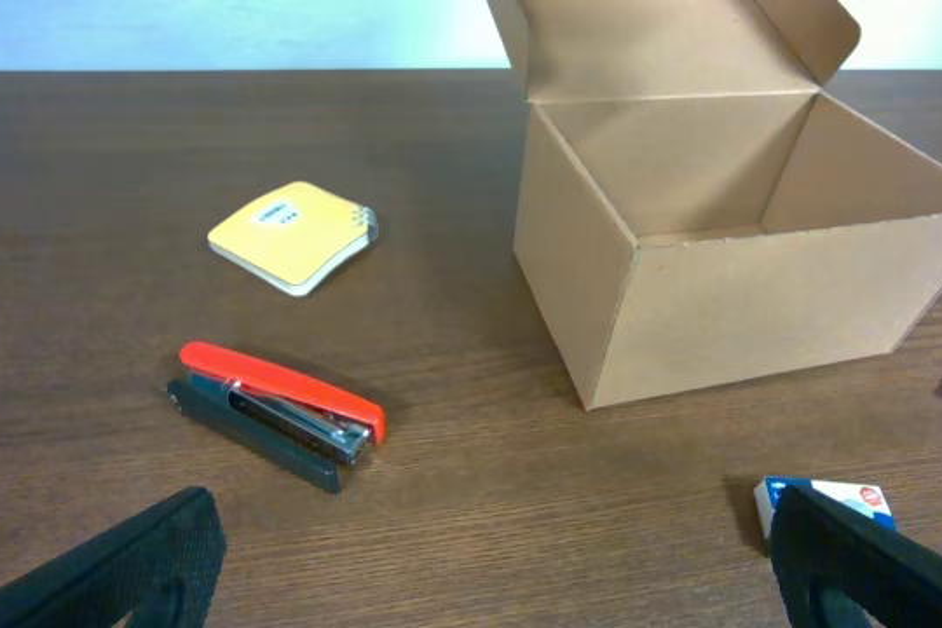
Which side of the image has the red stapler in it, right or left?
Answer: left
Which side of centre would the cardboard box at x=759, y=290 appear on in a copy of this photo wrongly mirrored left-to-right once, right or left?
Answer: left
